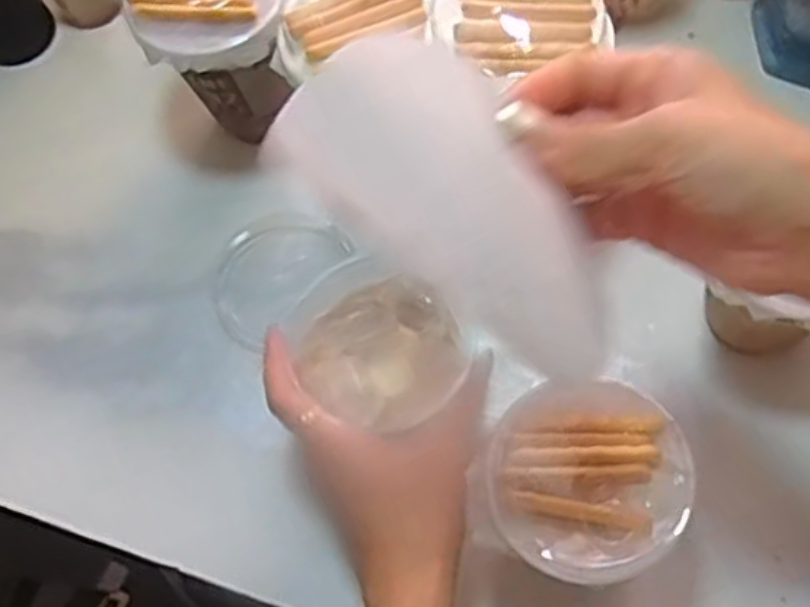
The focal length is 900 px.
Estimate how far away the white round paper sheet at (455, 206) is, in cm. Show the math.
Edge pixels: (276, 116), (604, 363)
True span: about 12.7 cm
Span in the image = sqrt((604 - 276)^2 + (363 - 116)^2) = 411 px
Distance from the camera = focal length * true span / span in the image = 900 * 12.7 / 411 = 27.8 cm
